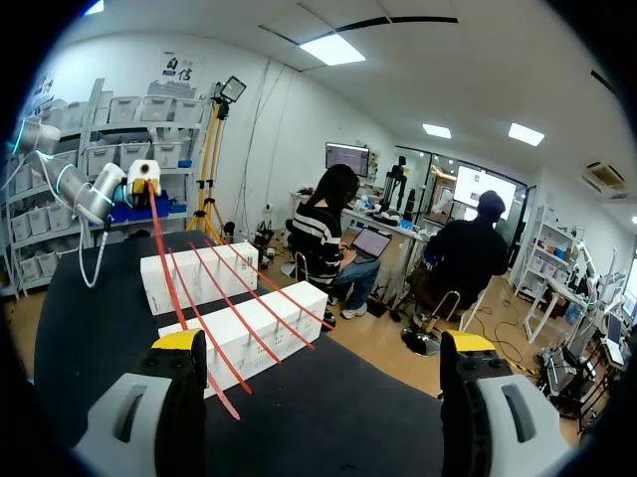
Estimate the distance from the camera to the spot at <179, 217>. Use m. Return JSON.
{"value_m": 1.55}
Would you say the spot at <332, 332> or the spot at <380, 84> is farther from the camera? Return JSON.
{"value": "spot at <380, 84>"}
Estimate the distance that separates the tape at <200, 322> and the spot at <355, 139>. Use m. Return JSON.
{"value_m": 4.53}
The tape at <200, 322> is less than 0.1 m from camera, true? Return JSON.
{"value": false}
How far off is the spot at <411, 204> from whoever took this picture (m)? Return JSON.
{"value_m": 4.60}
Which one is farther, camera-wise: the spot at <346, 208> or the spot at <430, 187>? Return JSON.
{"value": "spot at <430, 187>"}
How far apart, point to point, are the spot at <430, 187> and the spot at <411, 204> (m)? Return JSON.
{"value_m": 1.11}
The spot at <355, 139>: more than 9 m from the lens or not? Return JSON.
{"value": false}
